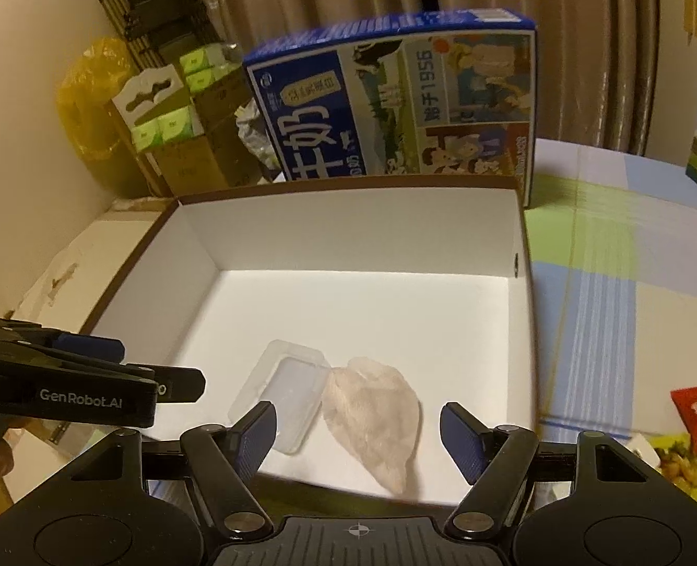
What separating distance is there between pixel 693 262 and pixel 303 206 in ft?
1.427

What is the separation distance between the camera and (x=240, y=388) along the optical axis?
1.127 feet

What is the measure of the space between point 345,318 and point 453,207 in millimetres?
144

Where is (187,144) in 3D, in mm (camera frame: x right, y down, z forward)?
(-487, -427, 1070)

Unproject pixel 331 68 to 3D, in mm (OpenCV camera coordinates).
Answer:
(-16, -202, 327)

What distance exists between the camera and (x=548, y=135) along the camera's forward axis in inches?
52.11

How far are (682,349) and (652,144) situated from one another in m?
1.198

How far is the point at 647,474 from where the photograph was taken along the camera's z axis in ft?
0.185

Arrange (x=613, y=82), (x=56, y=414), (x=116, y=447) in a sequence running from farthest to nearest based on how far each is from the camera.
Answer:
(x=613, y=82) > (x=56, y=414) > (x=116, y=447)

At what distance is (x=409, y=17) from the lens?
0.325 m

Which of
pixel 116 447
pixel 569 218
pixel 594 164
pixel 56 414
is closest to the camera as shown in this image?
pixel 116 447

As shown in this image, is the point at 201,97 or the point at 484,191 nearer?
the point at 484,191

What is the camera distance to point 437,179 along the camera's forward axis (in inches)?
11.99

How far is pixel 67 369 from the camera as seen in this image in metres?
0.114

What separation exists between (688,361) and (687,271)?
12.4cm

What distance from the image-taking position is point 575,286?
0.338 metres

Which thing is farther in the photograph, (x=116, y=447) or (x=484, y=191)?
(x=484, y=191)

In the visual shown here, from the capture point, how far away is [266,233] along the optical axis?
0.397 metres

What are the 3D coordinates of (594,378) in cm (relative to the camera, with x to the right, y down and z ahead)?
(20.3, 7.5, 26.9)

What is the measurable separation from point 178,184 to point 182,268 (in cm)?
96.3

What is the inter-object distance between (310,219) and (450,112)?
0.173 metres

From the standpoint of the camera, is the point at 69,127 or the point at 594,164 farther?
the point at 69,127

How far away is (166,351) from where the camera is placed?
14.94 inches
